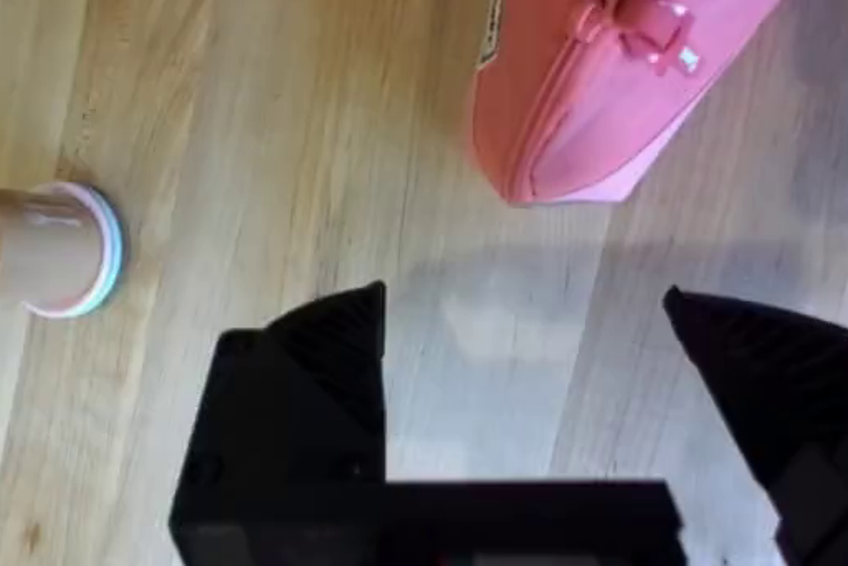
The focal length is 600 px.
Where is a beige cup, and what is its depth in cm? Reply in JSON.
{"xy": [30, 247], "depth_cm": 30.1}
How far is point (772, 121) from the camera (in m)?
0.247
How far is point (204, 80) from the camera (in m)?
0.335
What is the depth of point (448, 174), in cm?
29.0
